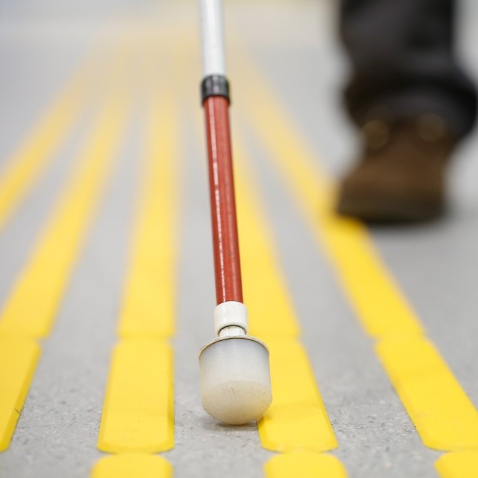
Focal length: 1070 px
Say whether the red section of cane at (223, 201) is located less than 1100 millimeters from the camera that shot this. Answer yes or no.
yes
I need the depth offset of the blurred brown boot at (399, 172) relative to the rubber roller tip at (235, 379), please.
roughly 430 millimeters
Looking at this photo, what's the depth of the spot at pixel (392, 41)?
roughly 1027 millimeters
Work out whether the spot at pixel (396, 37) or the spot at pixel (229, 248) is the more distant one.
the spot at pixel (396, 37)
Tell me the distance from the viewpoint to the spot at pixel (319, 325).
roughly 752 millimeters
